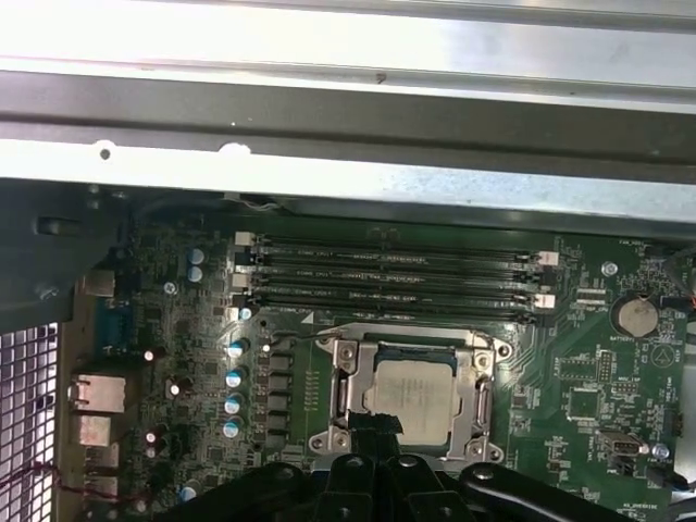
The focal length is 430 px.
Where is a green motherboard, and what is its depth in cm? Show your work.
Pixel: (240, 299)
Endpoints: (152, 362), (682, 370)
Apparent size = √((682 - 152)² + (370 - 362)²) = 530 px
True size ≈ 28.5 cm
Distance = focal length · true size / apparent size = 430 · 28.5 / 530 = 23.1 cm
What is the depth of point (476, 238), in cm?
22.6
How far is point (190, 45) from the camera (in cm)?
24.9
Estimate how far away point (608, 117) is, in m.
0.074
